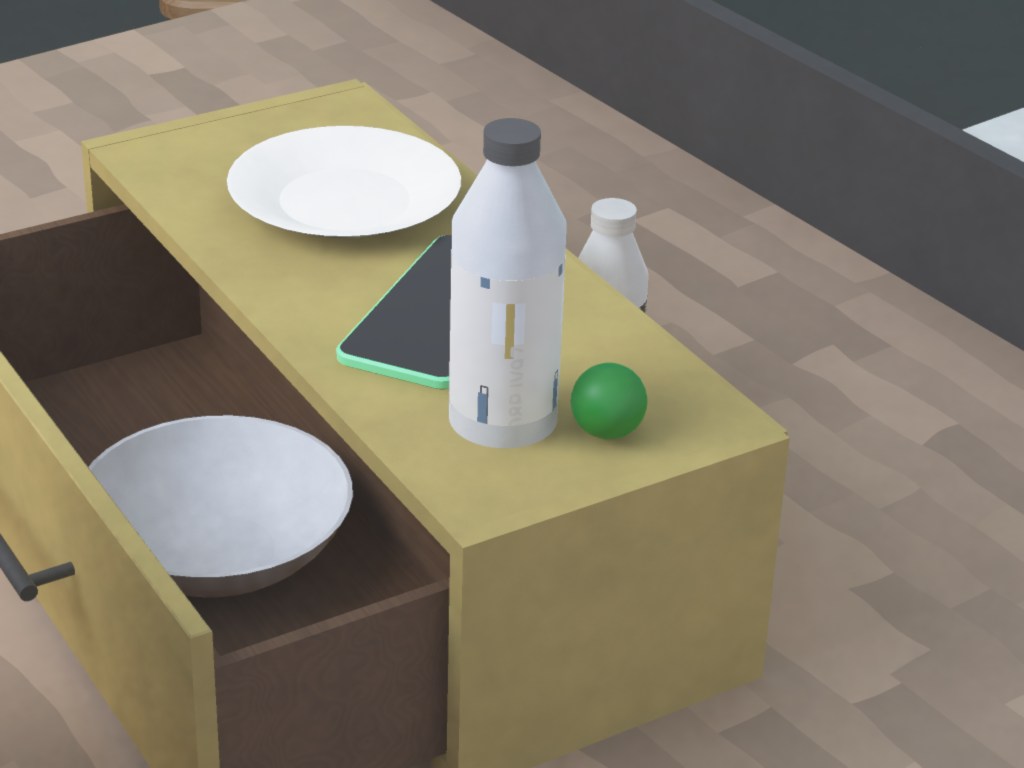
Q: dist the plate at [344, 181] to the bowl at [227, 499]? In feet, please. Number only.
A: 0.7
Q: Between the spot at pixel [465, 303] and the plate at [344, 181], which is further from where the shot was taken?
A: plate at [344, 181]
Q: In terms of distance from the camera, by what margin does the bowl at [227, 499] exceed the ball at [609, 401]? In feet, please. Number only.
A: 0.7
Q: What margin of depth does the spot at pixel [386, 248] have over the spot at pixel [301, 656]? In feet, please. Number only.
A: 0.8
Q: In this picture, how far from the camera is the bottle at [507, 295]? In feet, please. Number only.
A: 4.0
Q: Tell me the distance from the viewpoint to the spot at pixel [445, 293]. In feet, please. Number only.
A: 4.6
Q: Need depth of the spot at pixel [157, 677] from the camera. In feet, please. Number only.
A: 4.0
